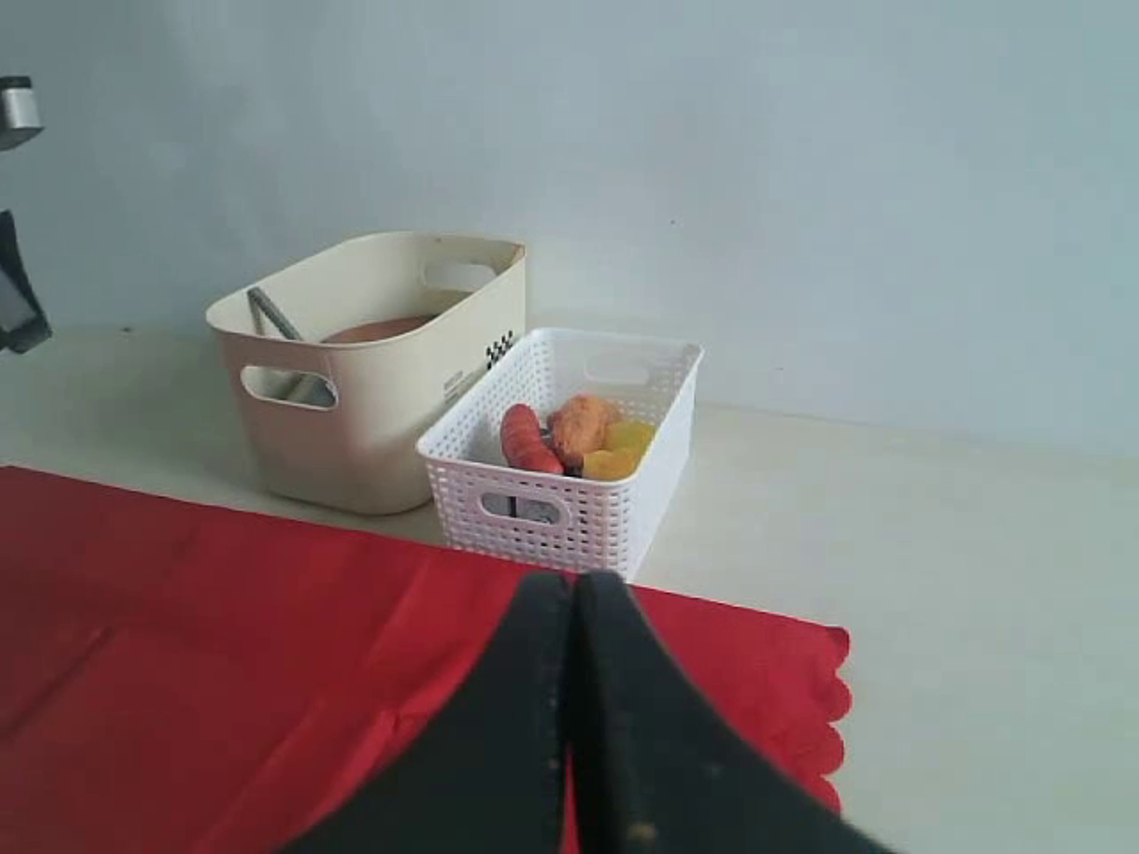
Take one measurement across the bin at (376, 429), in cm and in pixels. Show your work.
Real size ≈ 23.4 cm
Edge pixels: (242, 421), (525, 325)
Size in pixels = √((525 - 242)² + (421 - 325)²) = 299 px
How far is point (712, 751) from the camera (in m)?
0.075
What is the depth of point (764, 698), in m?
0.456
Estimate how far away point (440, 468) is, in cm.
54.8
